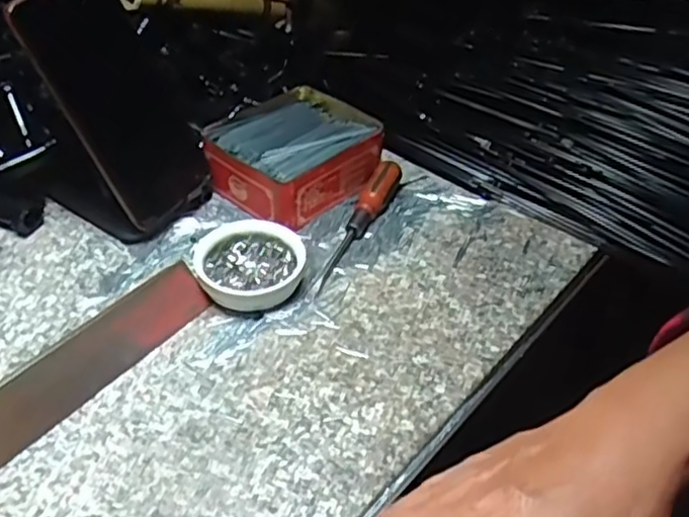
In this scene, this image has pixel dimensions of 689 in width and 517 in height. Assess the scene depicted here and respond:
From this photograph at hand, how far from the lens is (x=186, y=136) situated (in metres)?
0.529

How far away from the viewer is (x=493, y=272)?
19.79 inches

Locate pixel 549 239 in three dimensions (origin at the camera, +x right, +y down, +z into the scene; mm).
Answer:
(162, -15, 536)

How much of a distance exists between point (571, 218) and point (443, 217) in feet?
0.337

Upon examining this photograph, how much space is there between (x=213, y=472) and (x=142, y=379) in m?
0.081

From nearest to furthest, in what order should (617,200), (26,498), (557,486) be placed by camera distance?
1. (557,486)
2. (26,498)
3. (617,200)

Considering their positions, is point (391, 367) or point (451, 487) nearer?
point (451, 487)

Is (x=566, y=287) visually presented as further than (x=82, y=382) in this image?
Yes

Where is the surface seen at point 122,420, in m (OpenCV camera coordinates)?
(-0.125, 0.091, 0.392)

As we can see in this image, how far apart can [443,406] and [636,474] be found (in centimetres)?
15.5

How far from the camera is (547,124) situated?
23.06 inches

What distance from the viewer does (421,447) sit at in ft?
1.279

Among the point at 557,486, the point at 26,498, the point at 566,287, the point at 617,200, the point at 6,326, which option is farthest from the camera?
the point at 617,200

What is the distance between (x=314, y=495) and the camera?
0.361 metres

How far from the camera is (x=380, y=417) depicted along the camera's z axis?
15.80 inches

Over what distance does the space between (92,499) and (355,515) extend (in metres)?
0.134

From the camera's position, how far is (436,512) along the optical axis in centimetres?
27.9

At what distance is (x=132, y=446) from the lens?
38.1 centimetres

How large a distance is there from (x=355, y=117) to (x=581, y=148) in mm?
193

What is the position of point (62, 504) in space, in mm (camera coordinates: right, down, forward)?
(-142, 124, 354)

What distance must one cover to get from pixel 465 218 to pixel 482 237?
0.026m

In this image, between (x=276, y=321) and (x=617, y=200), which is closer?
(x=276, y=321)

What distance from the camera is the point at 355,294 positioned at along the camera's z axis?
18.79 inches
